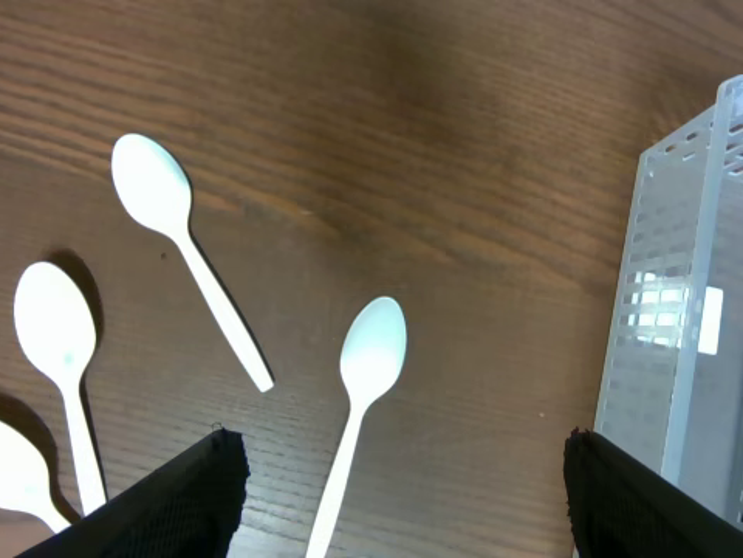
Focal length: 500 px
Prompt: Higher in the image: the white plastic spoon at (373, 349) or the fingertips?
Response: the white plastic spoon at (373, 349)

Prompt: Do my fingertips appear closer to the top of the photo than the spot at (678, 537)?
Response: yes

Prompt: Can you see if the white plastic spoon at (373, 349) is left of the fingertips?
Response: yes

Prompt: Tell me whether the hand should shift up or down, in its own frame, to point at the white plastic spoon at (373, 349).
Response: down

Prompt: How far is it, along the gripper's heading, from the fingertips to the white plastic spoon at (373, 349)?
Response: 18.3 cm

